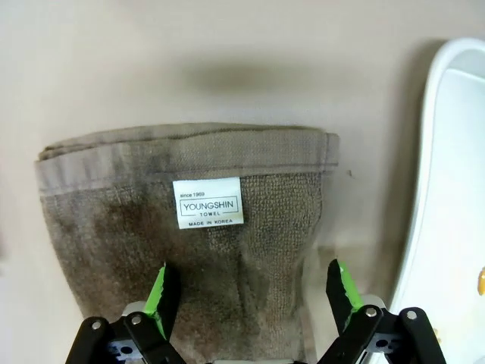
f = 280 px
> What's the white label's width?
0.031 metres
> Say the depth of the cloth.
0.127 metres
